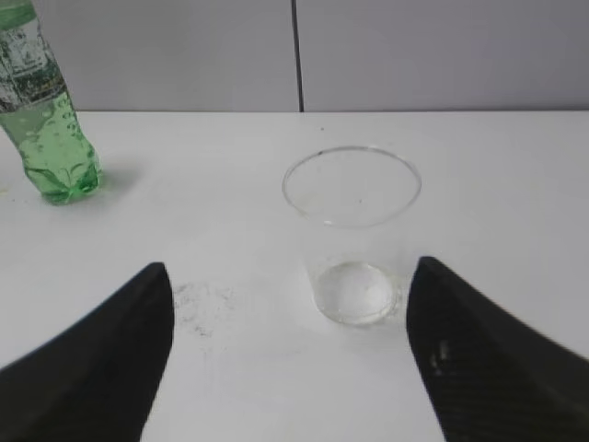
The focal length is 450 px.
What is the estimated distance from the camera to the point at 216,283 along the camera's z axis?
312 mm

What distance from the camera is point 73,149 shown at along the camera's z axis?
391 mm

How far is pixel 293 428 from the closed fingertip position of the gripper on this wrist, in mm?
138

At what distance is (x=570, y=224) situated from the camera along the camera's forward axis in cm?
32.8

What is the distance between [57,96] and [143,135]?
13.7 cm

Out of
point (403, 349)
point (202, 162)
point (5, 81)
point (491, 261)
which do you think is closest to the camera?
point (403, 349)

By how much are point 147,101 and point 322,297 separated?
1.175ft

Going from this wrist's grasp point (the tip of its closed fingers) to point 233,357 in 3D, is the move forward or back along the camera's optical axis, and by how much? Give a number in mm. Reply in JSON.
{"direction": "forward", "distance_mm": 143}

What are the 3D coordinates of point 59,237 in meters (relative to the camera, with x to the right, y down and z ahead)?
(-0.192, 0.027, 0.368)

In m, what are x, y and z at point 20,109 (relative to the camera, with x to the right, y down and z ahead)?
(-0.212, -0.073, 0.349)

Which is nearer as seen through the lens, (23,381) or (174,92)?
(23,381)

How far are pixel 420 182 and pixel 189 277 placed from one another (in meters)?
0.204

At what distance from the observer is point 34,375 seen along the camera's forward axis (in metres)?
0.069

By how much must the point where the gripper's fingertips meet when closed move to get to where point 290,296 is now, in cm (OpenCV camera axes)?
(-0.3, 3.5, 17.5)

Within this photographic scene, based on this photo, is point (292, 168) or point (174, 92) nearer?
point (292, 168)

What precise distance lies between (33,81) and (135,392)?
32.6cm

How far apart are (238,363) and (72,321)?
4.71 inches

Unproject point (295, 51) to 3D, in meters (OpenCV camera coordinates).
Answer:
(-0.001, -0.157, 0.464)

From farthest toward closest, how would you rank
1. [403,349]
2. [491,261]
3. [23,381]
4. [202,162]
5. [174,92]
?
[174,92]
[202,162]
[491,261]
[403,349]
[23,381]

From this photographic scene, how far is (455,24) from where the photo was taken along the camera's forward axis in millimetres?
422

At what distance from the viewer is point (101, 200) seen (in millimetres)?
404

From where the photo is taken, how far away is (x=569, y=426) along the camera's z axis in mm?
60

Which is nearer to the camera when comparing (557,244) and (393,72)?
(557,244)

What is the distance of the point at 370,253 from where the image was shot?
1.055 ft

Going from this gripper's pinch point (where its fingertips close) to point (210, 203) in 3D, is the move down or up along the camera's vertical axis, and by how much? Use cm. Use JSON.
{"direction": "up", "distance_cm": 2.6}

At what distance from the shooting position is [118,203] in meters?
0.400

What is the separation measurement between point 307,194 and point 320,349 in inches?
6.01
